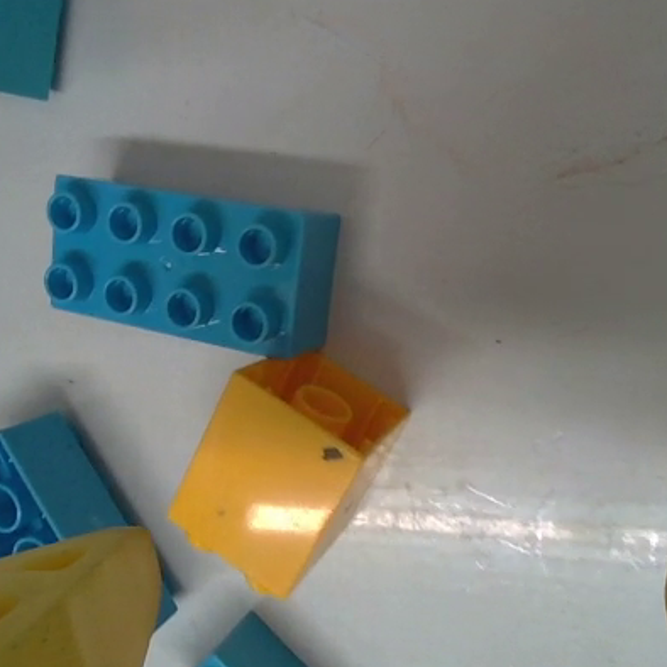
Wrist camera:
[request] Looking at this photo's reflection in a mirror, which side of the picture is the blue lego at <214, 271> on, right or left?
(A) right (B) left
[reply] (A) right
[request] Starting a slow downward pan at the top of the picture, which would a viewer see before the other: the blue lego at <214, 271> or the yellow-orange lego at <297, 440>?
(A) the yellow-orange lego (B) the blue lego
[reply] (B) the blue lego
